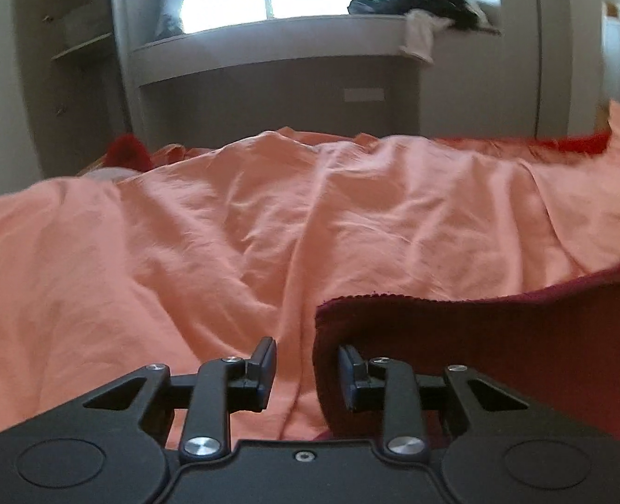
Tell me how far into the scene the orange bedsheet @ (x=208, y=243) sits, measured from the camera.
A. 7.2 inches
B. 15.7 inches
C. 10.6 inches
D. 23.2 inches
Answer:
B.
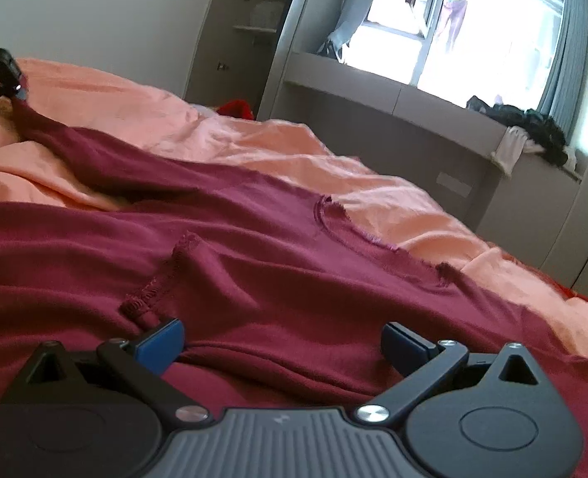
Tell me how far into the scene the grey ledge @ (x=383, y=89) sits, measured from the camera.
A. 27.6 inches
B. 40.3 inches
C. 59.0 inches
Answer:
C.
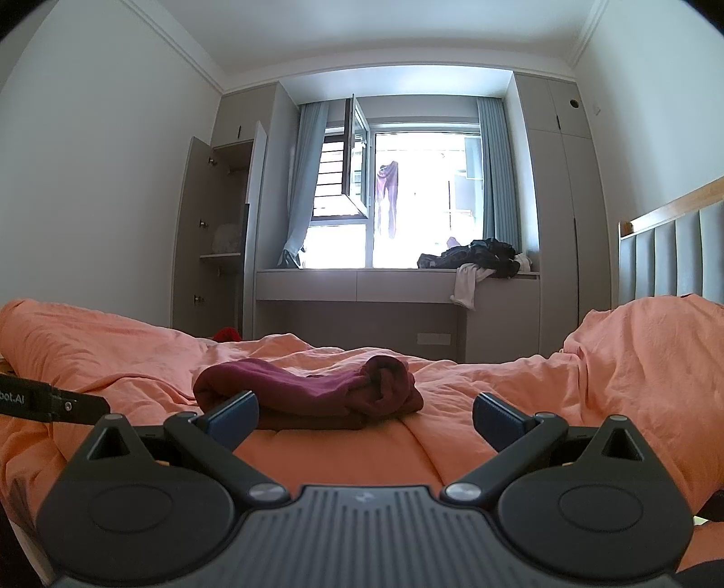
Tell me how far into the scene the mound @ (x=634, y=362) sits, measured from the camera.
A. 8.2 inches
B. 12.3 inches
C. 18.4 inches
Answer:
C.
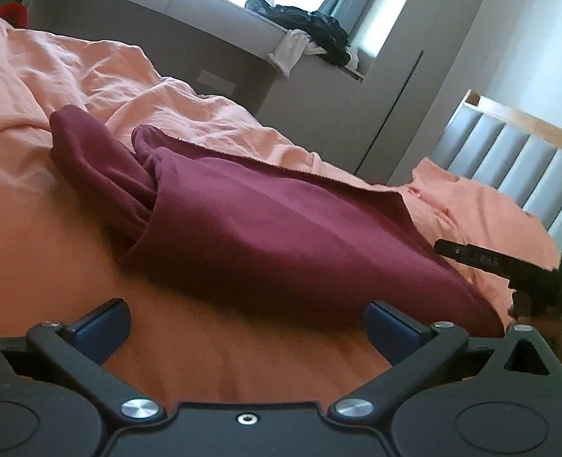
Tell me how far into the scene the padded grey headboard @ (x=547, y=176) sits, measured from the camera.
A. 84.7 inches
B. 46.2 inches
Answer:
B.
